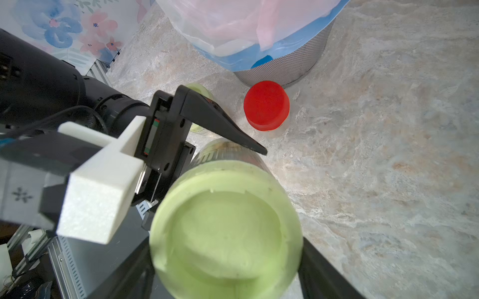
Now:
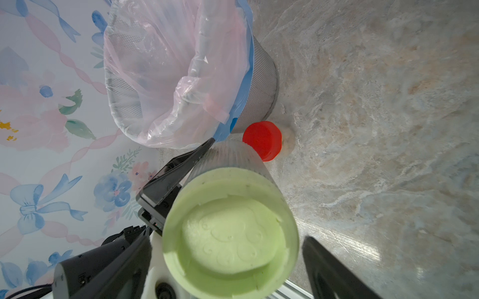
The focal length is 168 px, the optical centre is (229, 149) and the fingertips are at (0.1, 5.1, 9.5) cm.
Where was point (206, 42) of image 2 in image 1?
out of view
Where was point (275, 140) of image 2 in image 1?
[281, 116]
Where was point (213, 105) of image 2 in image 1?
[270, 15]
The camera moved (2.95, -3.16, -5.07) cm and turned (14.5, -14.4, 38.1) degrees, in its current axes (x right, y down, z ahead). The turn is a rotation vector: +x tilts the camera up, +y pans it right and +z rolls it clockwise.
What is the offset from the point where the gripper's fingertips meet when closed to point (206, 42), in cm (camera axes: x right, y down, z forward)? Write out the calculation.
Same point in image 1: out of view, so can't triangulate
Estimated depth ≈ 17.1 cm
Right of the camera ≈ -2.3 cm
Down from the camera ≈ -10.2 cm
From the fingertips = (right, down, depth) - fingertips = (-2.3, -10.2, 17.1) - (0.1, 5.1, 9.5) = (-2.4, -15.3, 7.6) cm
Between the fingers? no
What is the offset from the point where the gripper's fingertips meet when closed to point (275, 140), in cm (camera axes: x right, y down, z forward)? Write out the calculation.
Same point in image 1: (281, 116)
Lens distortion: small
Without the rotation = (281, 116) rotated by (-14.5, 14.4, -38.1) degrees = (305, 115)
Disparity in x = 305 - 275 = 30 px
Pixels from centre = 305 - 229 = 76 px
Depth = (focal length · move right - pixels from centre · move ahead) / disparity = (168 · 2.95 - 76 · (-5.07)) / 30 = (495.6 - (-385.32)) / 30 = 880.92 / 30 = 29.4 cm
Right of the camera ≈ 8.2 cm
Down from the camera ≈ -1.6 cm
From the fingertips = (right, down, depth) - fingertips = (8.2, -1.6, 29.4) - (0.1, 5.1, 9.5) = (8.1, -6.7, 19.9) cm
Between the fingers? no
